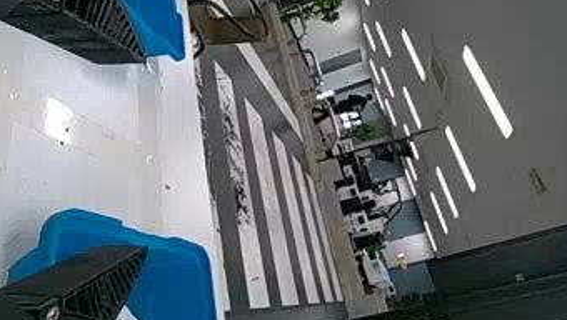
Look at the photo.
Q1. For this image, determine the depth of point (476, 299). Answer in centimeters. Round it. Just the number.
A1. 142

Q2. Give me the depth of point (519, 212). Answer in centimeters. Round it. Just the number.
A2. 467

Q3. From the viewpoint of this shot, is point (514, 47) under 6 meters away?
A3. Yes.

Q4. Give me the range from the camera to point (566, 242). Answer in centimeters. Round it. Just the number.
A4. 146

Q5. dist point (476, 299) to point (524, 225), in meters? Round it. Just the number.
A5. 3.98

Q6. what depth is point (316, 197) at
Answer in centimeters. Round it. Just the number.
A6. 685

